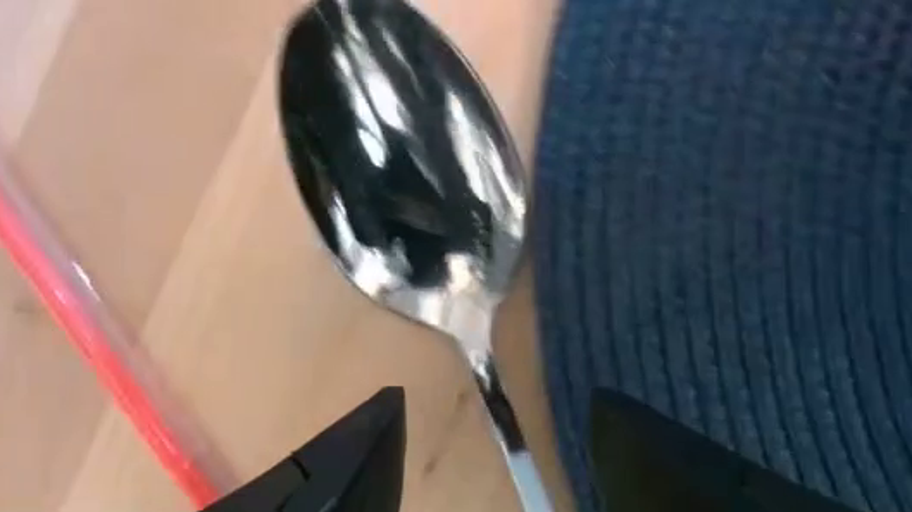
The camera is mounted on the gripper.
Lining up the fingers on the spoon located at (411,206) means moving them 1 centimetre to the left and 4 centimetres up.
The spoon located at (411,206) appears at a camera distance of 11 centimetres.
